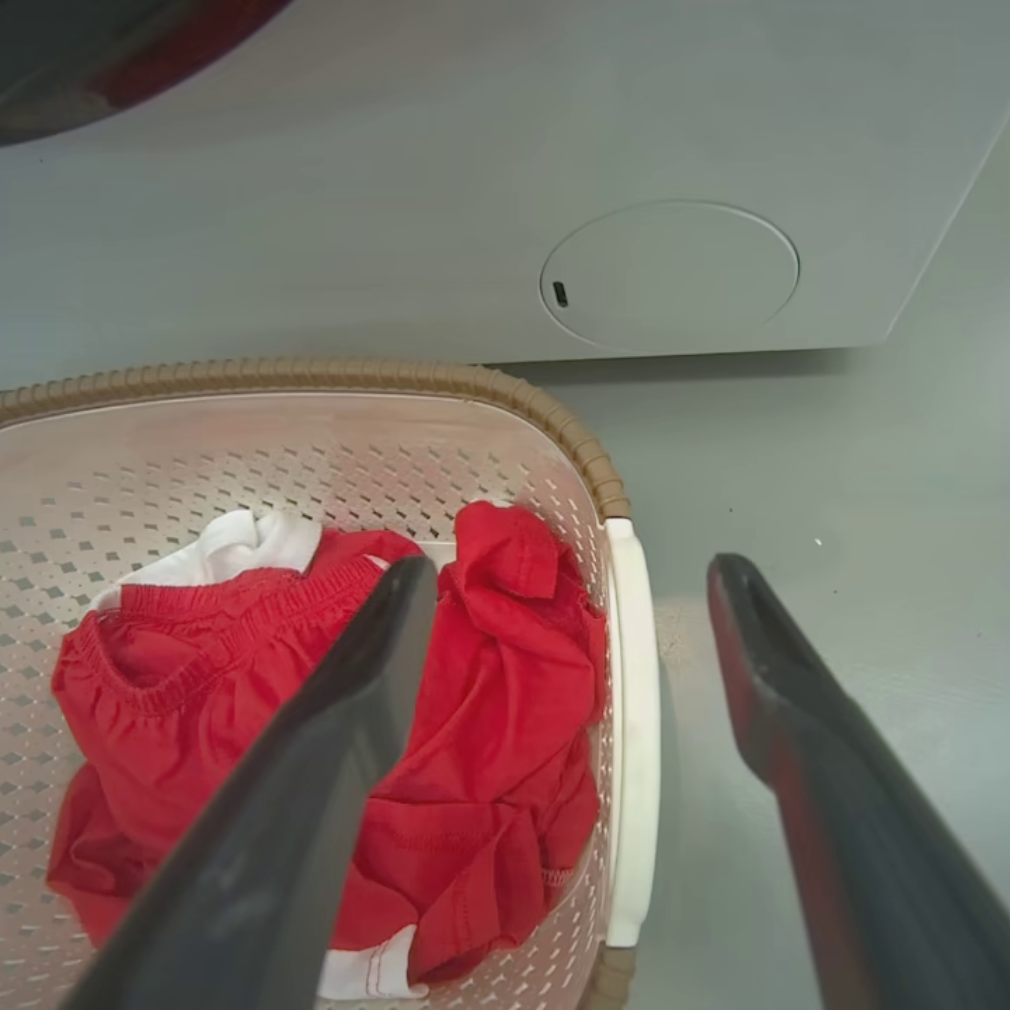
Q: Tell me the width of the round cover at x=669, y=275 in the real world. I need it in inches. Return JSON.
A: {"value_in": 4.3}
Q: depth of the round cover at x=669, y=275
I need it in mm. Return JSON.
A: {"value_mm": 291}
